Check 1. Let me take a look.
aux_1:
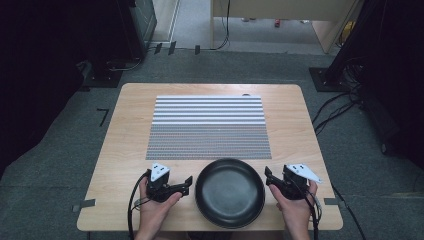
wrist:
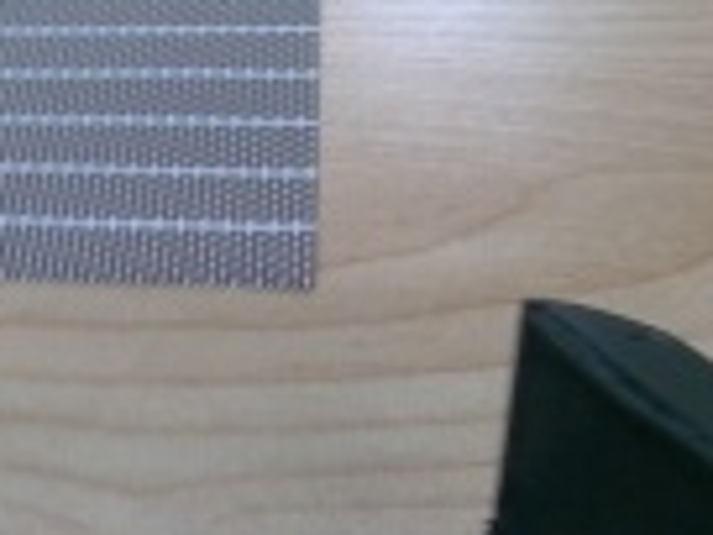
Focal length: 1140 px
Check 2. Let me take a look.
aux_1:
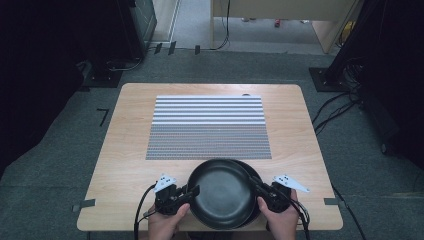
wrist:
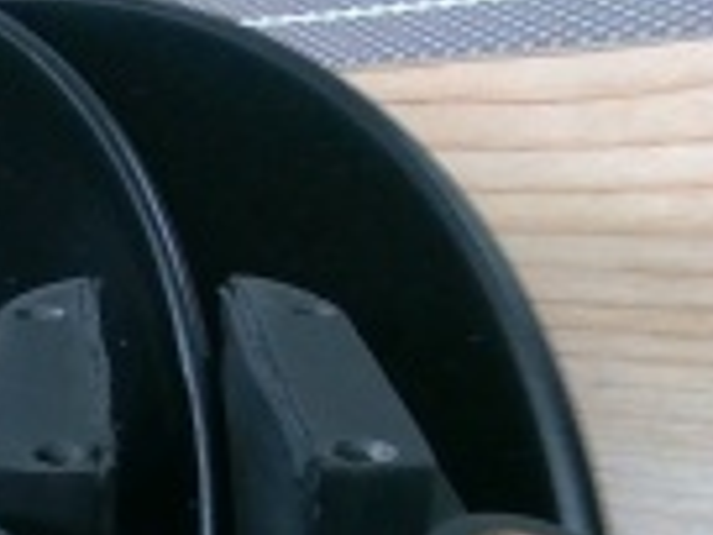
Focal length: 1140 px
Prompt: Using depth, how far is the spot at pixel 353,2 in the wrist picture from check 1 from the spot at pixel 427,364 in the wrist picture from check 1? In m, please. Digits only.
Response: 0.087

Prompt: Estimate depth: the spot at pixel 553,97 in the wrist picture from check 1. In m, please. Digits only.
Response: 0.222

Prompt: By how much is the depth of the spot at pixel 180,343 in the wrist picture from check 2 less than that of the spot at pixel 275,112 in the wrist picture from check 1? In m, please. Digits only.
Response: 0.118

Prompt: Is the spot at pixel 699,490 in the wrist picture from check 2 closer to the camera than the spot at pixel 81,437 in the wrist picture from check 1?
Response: Yes.

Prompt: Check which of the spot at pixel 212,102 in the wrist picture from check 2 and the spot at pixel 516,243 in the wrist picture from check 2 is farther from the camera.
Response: spot at pixel 516,243 in the wrist picture from check 2

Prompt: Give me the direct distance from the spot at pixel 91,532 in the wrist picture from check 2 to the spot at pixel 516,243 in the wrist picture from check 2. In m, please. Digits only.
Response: 0.103

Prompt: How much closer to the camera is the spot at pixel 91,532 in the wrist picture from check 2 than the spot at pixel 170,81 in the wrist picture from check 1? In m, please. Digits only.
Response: 0.148

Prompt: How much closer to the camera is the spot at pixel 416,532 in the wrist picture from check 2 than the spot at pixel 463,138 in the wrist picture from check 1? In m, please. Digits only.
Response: 0.138

